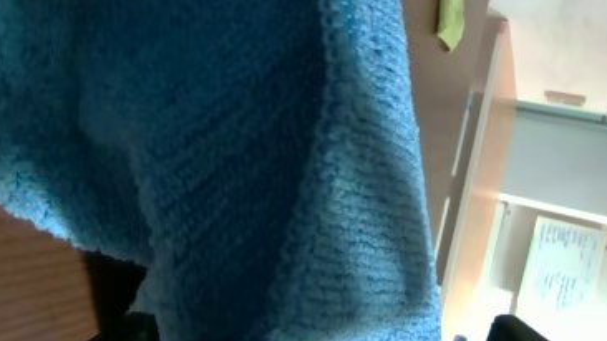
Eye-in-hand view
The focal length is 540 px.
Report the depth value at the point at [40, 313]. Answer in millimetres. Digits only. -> 150
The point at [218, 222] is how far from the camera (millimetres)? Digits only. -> 101
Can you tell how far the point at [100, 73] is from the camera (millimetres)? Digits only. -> 119
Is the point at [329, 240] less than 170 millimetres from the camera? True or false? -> True
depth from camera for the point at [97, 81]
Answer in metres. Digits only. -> 0.120
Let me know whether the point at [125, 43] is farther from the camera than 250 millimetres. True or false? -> False
